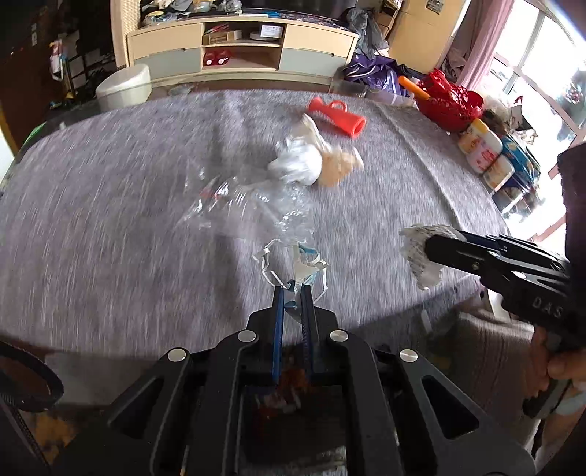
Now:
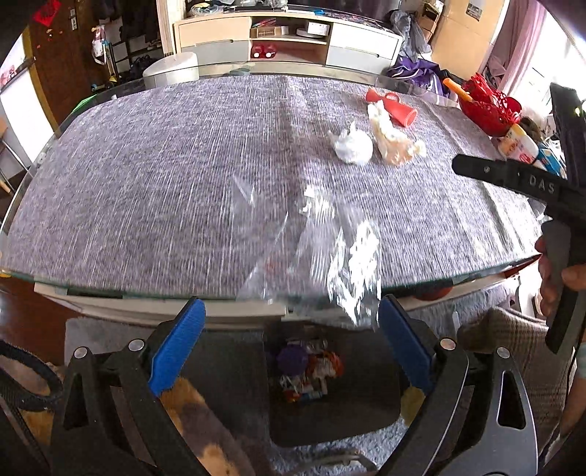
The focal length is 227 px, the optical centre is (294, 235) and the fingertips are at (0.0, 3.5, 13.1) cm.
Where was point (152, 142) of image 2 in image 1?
[88, 186]
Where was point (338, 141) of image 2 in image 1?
[271, 167]
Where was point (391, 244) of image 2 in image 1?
[329, 282]
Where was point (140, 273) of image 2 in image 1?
[89, 334]
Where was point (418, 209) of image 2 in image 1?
[363, 236]
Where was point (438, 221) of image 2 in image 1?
[387, 246]
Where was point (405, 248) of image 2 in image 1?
[347, 283]
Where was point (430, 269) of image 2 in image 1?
[377, 304]
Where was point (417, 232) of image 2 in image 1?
[361, 263]
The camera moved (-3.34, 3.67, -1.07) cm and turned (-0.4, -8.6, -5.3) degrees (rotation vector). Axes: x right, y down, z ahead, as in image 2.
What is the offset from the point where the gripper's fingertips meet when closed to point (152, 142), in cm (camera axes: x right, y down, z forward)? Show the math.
Match in image 1: (88, 186)
Lens distortion: noticeable, but triangulation still works here
Without the rotation = (88, 186) rotated by (0.4, 8.6, 5.3) degrees = (147, 174)
Shift in y = 174 - 142 = 32 px
Pixels from centre = 174 - 235 = -61 px
Depth = (focal length · move down - pixels from centre · move ahead) / shift = (227 · 3.67 - (-61) · (-1.07)) / 32 = (833.09 - 65.27) / 32 = 767.82 / 32 = 24.0 cm
Right of the camera ≈ -18.9 cm
Down from the camera ≈ -12.5 cm
From the fingertips = (right, down, depth) - fingertips = (-18.9, -12.5, 24.0) - (0.0, 3.5, 13.1) = (-18.9, -16.0, 10.9) cm
Is that point where the fingertips would close? no
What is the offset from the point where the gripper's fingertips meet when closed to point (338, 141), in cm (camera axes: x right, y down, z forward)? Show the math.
Match in image 1: (271, 167)
Lens distortion: too large to triangulate
Estimated depth ≈ 21.1 cm
Right of the camera ≈ 4.5 cm
Down from the camera ≈ -9.5 cm
From the fingertips = (right, down, depth) - fingertips = (4.5, -9.5, 21.1) - (0.0, 3.5, 13.1) = (4.5, -13.0, 8.0) cm
Is that point where the fingertips would close? no
